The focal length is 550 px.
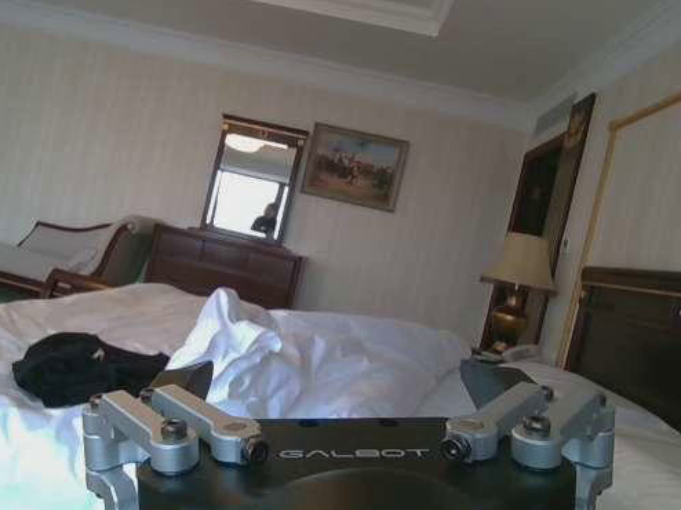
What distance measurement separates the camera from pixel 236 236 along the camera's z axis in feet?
14.13

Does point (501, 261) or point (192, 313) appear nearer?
point (192, 313)

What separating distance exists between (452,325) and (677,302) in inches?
96.18

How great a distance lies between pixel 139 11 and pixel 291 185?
175.0 cm

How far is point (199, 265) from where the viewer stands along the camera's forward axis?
3.92 meters

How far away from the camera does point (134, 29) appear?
4317 millimetres

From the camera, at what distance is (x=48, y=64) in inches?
169.75

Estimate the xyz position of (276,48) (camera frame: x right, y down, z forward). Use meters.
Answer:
(-0.511, -1.632, 4.249)

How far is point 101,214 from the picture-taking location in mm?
4345

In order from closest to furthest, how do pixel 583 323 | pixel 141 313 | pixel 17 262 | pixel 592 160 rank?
pixel 141 313
pixel 583 323
pixel 592 160
pixel 17 262

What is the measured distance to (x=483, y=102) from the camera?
4.36m

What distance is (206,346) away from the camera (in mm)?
928

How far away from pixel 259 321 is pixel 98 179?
3.75 m

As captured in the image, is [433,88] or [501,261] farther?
[433,88]

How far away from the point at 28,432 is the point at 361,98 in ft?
12.72

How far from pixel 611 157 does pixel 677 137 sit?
0.56 m

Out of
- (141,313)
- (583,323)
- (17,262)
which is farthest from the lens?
(17,262)

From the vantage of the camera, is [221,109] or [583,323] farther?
[221,109]

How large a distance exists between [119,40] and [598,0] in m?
3.52

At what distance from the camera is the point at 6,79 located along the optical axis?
430.5cm

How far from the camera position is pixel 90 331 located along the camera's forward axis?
145.8 cm

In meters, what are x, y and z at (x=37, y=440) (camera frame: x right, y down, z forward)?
(-0.493, 0.303, 0.857)

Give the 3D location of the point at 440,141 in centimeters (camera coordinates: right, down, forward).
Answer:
(78.8, -90.6, 436.5)
